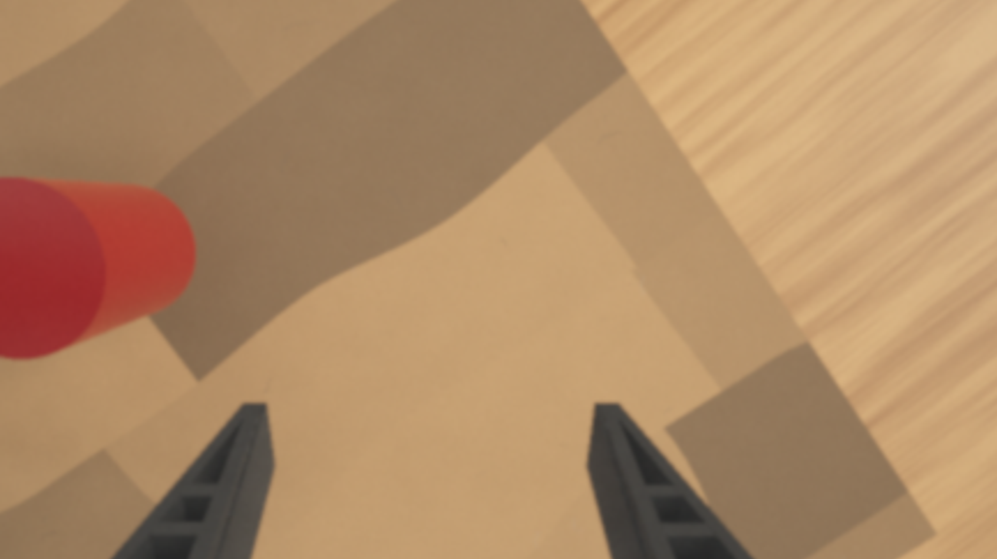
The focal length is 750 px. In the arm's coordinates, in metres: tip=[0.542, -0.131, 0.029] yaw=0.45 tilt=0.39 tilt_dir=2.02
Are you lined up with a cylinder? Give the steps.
Cylinder: at (54, 261)
Where the gripper would land: (429, 349)
Gap right in the image ~ -0.077 m
Gap up in the image ~ 0.031 m
Image right, in the arm's axes = (cos(yaw), sin(yaw)) = (cos(0.45), sin(0.45)) = (0.900, 0.435)
Image up, in the arm's axes = (-sin(yaw), cos(yaw)) = (-0.435, 0.900)
Move = gap right * image right + gap up * image up = -0.077 * (0.900, 0.435) + 0.031 * (-0.435, 0.900) = (-0.083, -0.006) m
Goal = tip + move = (0.542, -0.131) + (-0.083, -0.006) = (0.459, -0.137) m
Length of the move = sqrt((-0.083)**2 + (-0.006)**2) = 0.083 m
Lined up (within 0.02 m)? 0.083 >= 0.02, so no
